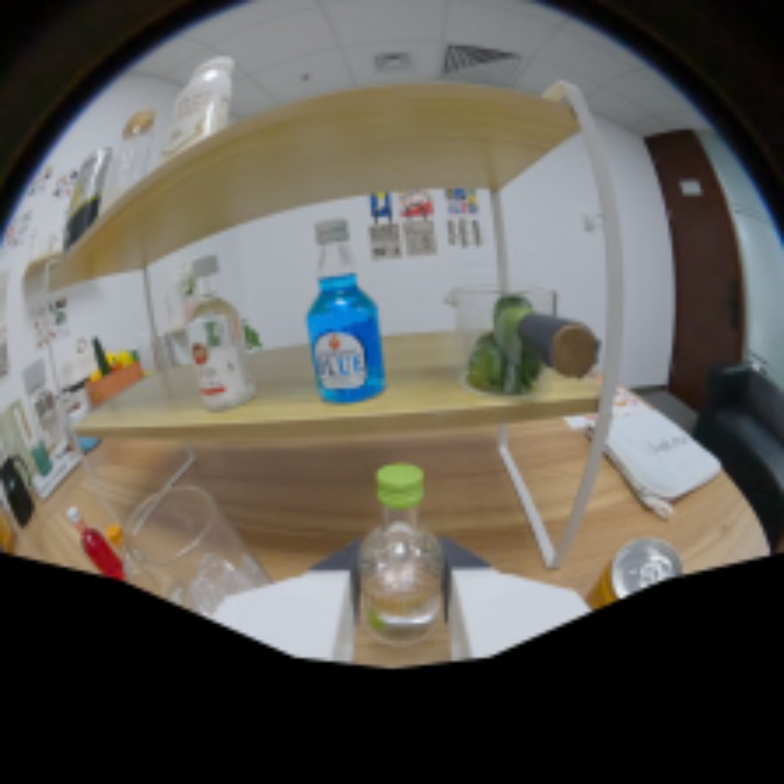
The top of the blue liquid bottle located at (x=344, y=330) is 0.251 metres above the table.
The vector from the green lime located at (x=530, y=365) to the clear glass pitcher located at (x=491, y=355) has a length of 0.020 metres.
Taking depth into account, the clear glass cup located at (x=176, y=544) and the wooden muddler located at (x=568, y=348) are 0.222 metres apart.
